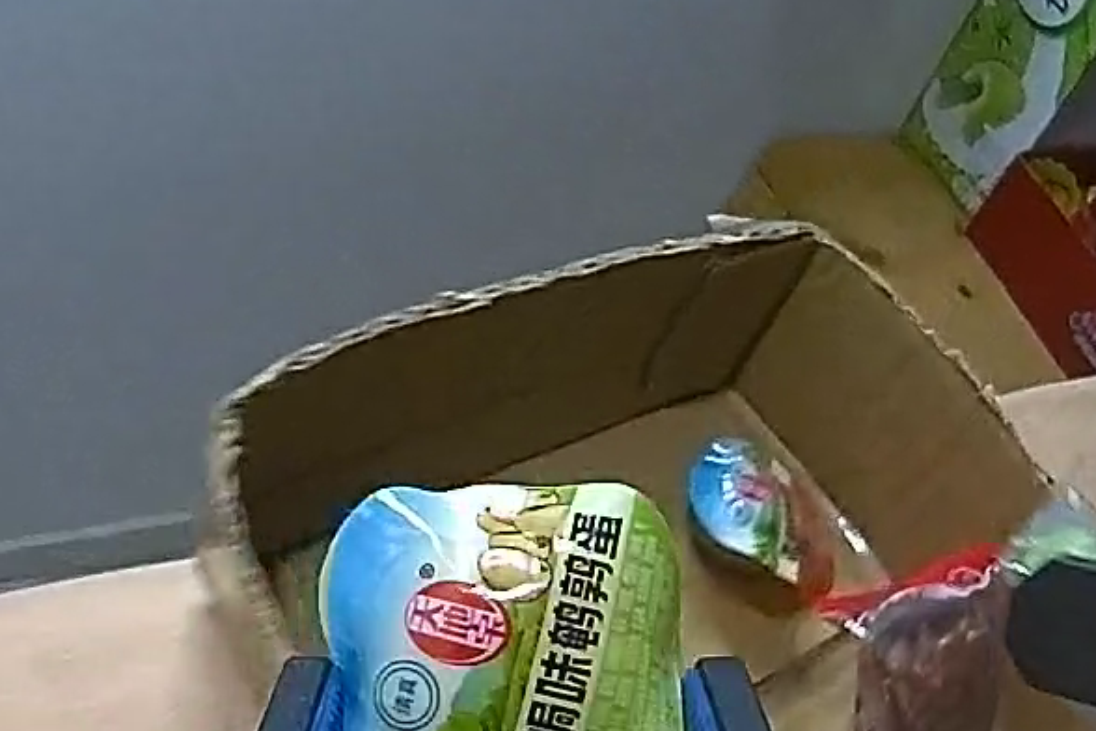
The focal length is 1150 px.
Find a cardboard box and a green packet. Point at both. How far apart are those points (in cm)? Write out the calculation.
Cardboard box: at (593, 372), depth ≈ 27.2 cm
Green packet: at (500, 633), depth ≈ 10.9 cm
Gap across the image ≈ 3.4 cm
Depth gap = 27.2 - 10.9 = 16.3 cm
Straight-line distance = √(gap across the image² + depth gap²) = √(3.4² + 16.3²) = 16.7 cm
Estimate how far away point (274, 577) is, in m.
0.24
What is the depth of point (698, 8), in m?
0.71
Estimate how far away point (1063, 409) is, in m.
0.36
